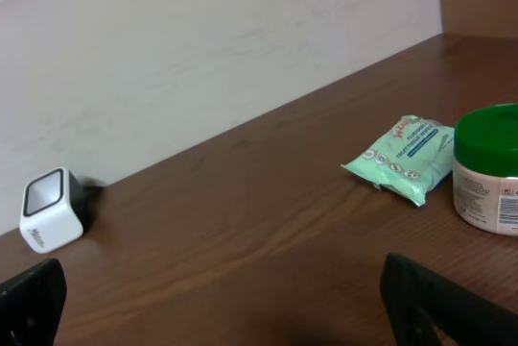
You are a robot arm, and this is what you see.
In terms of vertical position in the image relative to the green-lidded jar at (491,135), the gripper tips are further down.
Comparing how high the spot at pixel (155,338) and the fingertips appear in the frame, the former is lower.
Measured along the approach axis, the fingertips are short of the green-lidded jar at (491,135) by 144mm.
